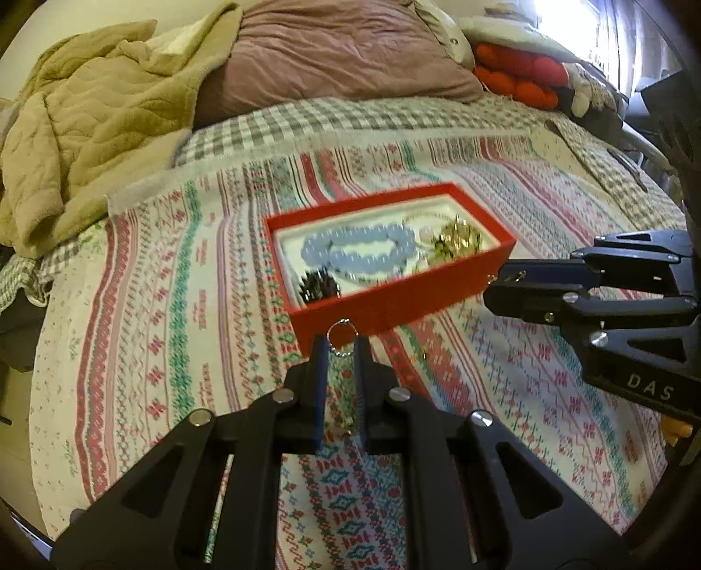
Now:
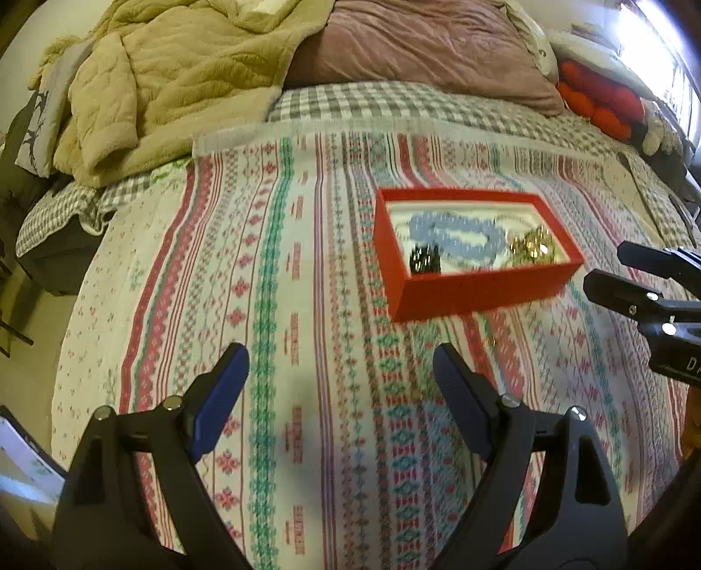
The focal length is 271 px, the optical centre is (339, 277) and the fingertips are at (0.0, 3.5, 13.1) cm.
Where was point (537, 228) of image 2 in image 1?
[455, 219]
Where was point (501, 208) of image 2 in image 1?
[411, 207]
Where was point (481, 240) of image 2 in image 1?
[387, 248]
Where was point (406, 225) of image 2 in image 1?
[297, 251]
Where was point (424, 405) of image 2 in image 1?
[352, 440]
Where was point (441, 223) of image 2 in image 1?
[339, 240]
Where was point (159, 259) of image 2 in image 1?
[90, 325]
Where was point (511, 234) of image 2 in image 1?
[424, 233]
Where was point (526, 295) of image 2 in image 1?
[456, 293]
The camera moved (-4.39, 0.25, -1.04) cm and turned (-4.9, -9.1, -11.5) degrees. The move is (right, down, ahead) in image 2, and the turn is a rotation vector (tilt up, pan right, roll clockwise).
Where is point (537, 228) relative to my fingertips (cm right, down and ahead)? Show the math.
In image 1: (455, 219)
Lens distortion: too large to triangulate
Estimated depth ~ 19.9 cm
Right of the camera ~ 18.5 cm
Down from the camera ~ -4.5 cm
Offset = (right, down, depth) - fingertips = (18.5, -4.5, 19.9) - (0.0, 3.5, 13.1) = (18.5, -8.0, 6.8) cm
Is that point where the fingertips would close? no
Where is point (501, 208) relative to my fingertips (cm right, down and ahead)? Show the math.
In image 1: (411, 207)
Lens distortion: too large to triangulate
Estimated depth ~ 21.3 cm
Right of the camera ~ 15.1 cm
Down from the camera ~ -6.4 cm
Offset = (right, down, depth) - fingertips = (15.1, -6.4, 21.3) - (0.0, 3.5, 13.1) = (15.1, -9.9, 8.2) cm
Is that point where the fingertips would close? no
